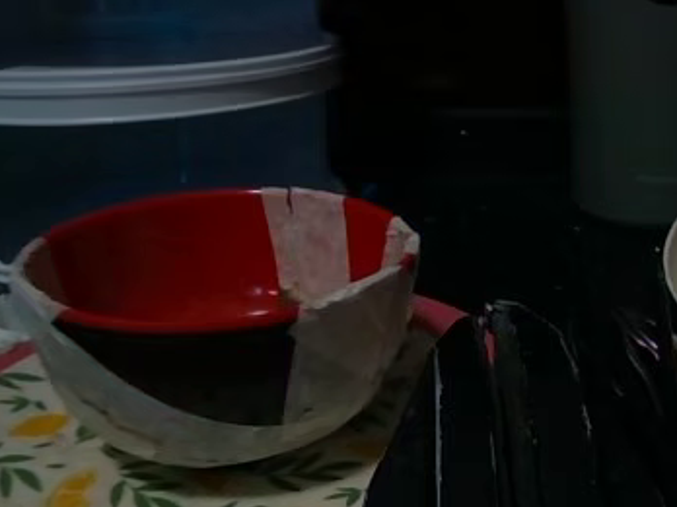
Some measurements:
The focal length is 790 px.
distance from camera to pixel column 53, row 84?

36.8 centimeters

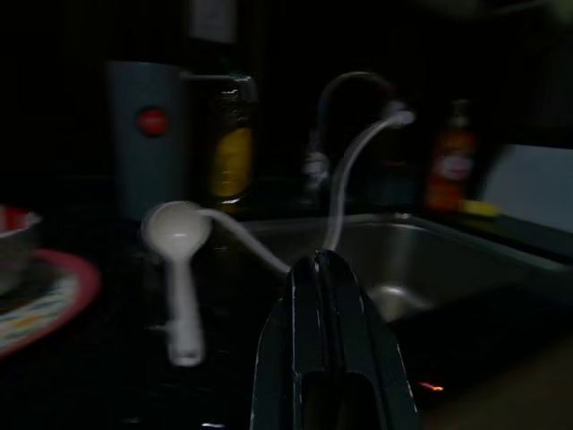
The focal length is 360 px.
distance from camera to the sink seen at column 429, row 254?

82.0 centimeters

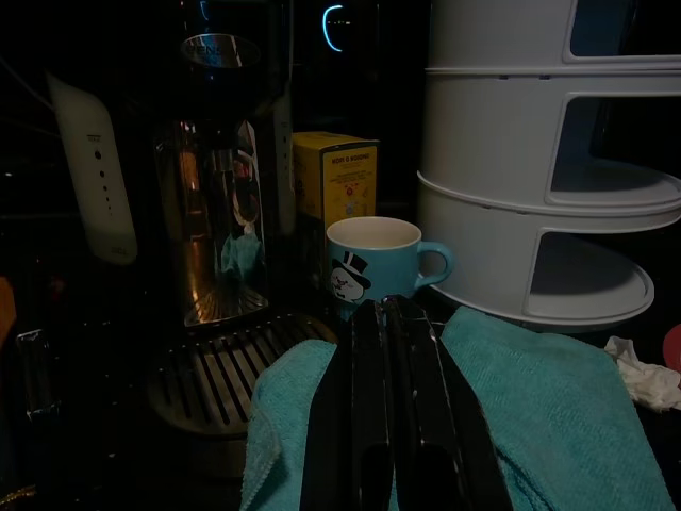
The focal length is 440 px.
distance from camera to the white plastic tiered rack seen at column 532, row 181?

32.5 centimeters

